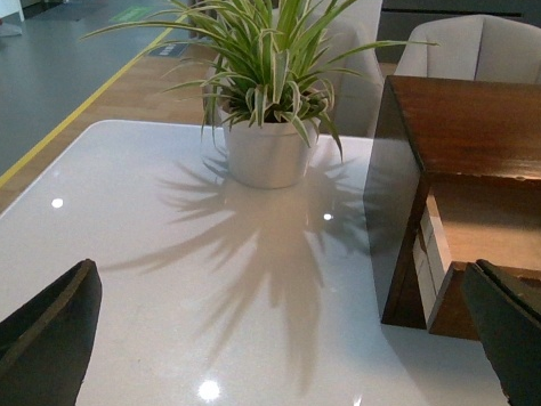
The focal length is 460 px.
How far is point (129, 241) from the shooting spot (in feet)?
2.113

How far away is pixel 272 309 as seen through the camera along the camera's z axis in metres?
0.551

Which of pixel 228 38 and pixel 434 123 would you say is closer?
pixel 434 123

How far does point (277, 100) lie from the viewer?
0.645 meters

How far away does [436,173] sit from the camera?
41.4 centimetres

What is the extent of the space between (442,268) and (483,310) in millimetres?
287

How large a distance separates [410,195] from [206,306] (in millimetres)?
268

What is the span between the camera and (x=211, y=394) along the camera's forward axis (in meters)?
0.454

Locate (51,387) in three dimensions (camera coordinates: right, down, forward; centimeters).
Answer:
(-3.8, 3.2, 7.8)

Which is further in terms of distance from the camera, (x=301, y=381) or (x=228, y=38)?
(x=228, y=38)

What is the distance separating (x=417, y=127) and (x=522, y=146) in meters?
0.099

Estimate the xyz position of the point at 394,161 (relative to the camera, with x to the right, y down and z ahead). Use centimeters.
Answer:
(14.1, -4.8, 53.2)

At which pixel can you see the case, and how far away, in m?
(487,123), 0.502 m

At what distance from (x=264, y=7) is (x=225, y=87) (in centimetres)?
12.8

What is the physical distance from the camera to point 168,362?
0.480 m

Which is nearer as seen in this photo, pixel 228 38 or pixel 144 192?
pixel 228 38

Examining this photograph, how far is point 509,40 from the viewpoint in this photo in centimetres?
116.5

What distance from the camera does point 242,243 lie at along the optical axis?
2.137ft
